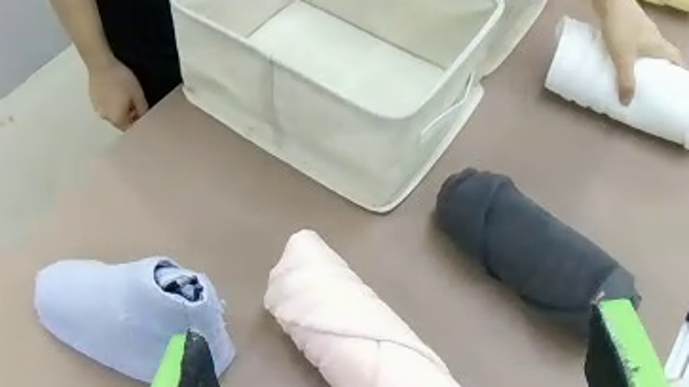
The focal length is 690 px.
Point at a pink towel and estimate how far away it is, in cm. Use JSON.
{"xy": [365, 351], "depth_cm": 51.0}
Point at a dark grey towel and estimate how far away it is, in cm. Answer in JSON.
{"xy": [560, 272], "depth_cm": 56.0}
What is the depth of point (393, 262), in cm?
63.7
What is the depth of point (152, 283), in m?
0.42
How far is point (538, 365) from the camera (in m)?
0.57
